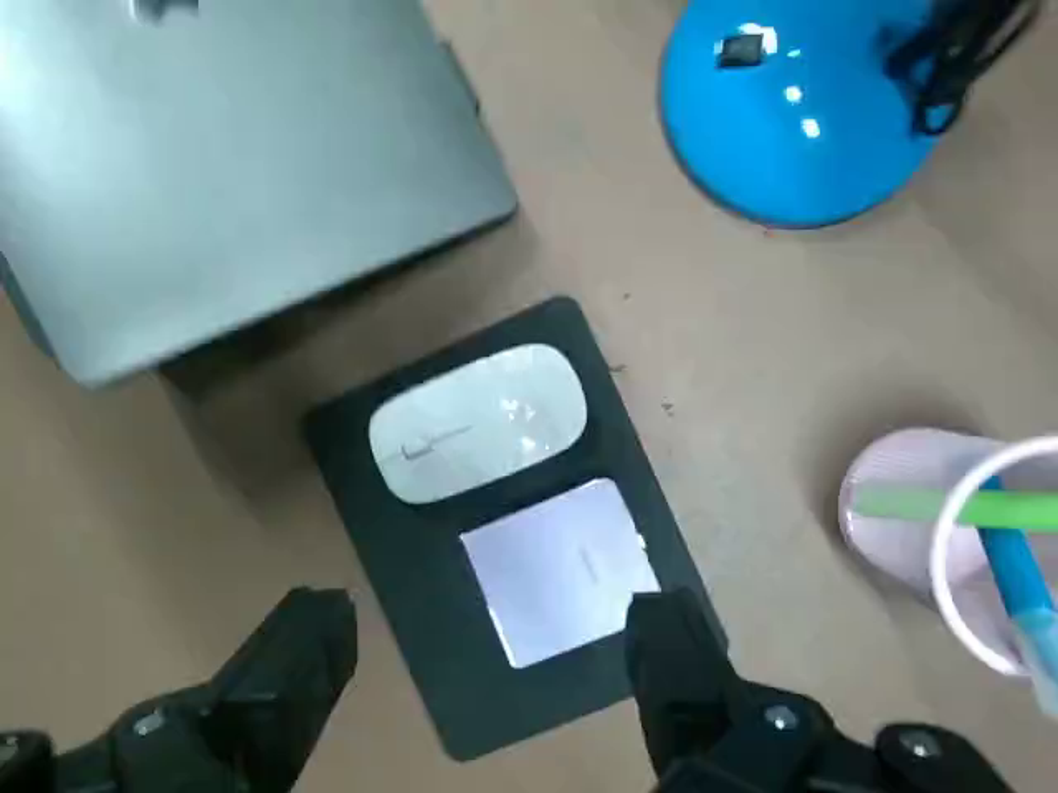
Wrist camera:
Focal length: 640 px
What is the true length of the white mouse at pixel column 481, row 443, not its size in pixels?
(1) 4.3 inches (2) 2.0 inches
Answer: 1
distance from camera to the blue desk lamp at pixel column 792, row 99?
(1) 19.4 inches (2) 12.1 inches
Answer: 2
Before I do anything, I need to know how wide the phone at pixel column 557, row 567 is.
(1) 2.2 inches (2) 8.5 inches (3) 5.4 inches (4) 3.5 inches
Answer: 4
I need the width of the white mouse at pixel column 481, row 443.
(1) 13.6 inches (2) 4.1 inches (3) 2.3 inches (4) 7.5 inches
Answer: 3
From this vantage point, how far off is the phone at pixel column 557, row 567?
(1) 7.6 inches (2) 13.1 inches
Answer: 2
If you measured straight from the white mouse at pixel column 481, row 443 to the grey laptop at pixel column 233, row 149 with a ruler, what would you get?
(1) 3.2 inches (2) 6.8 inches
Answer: 2
